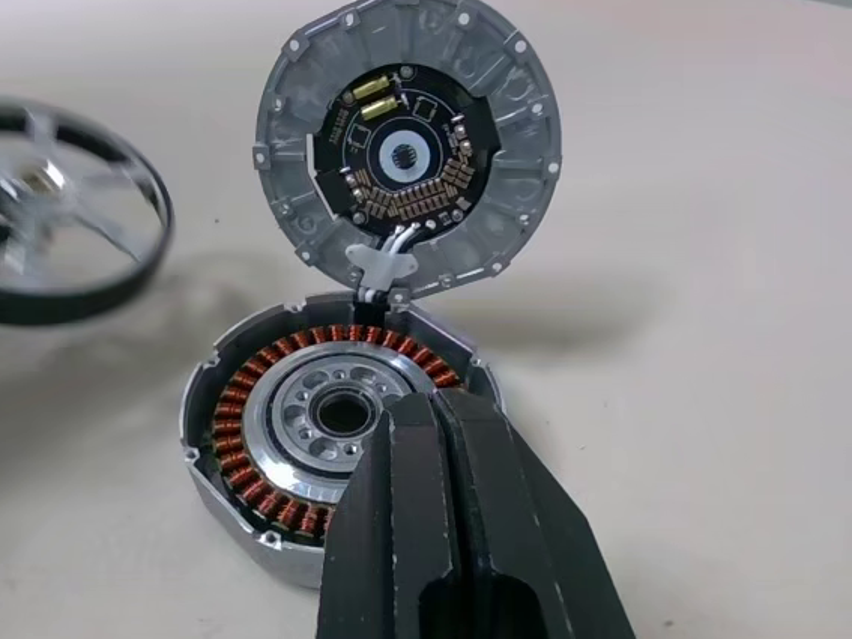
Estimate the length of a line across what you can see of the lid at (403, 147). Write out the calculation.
Real size ≈ 8.7 cm
Opposite edges: (272, 209), (547, 80)
Size in the image = √((547 - 272)² + (209 - 80)²) = 304 px
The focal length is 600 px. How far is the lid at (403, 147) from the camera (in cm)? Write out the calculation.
Distance from the camera = focal length · real size / size in the image = 600 · 8.7 / 304 = 17.2 cm
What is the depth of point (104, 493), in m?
0.18
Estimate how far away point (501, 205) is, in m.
0.18
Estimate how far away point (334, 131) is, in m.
0.18
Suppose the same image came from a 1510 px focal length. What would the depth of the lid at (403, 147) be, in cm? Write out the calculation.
Distance from the camera = focal length · real size / size in the image = 1510 · 8.7 / 304 = 43.2 cm
